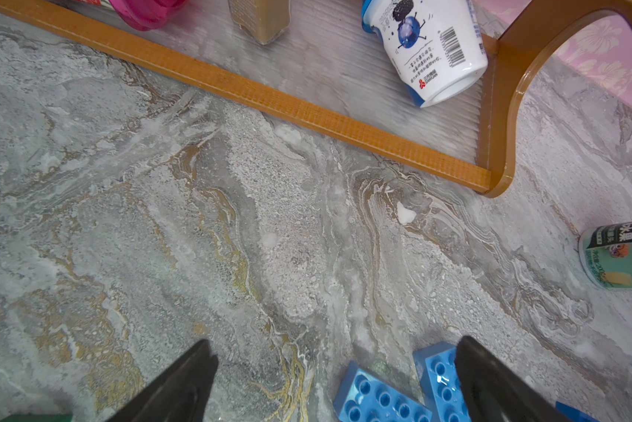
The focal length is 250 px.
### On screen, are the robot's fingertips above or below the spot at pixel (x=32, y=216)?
Below.

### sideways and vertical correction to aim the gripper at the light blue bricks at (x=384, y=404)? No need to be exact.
Right: 3 cm; down: 10 cm.

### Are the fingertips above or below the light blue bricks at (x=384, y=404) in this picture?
Above.

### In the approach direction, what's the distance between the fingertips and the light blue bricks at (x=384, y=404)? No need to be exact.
~3 cm.

